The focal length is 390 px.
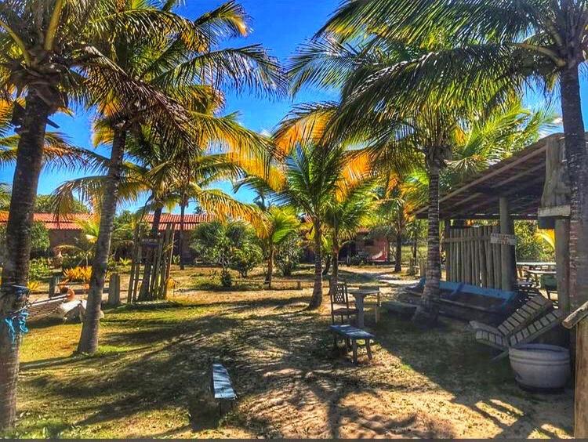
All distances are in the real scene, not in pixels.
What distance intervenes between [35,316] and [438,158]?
1012 cm

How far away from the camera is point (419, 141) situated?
8.56m

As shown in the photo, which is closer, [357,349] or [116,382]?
[116,382]

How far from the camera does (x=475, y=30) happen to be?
17.2ft

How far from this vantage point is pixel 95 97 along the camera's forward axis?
6238 mm

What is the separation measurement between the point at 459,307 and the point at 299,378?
485 centimetres

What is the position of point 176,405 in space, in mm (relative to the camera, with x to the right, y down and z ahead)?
(-1414, 2227, 4688)

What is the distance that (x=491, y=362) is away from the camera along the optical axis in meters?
5.94

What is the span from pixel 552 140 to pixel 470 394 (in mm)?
3797

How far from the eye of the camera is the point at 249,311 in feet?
37.0

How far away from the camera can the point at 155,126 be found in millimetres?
5863

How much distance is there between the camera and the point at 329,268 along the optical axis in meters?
25.9

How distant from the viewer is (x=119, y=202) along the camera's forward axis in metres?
11.9

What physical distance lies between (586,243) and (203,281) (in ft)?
52.5

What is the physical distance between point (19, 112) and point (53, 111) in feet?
1.10

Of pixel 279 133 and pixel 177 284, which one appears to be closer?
pixel 279 133

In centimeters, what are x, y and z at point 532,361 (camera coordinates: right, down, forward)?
(293, 173, 477)

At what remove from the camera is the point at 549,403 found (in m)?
4.50

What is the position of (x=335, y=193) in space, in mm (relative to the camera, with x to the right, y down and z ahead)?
(1296, -836, 12008)

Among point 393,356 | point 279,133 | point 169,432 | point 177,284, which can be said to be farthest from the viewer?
point 177,284

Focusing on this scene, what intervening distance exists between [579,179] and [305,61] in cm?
544

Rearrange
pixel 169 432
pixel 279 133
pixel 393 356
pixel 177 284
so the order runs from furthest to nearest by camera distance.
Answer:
pixel 177 284, pixel 279 133, pixel 393 356, pixel 169 432
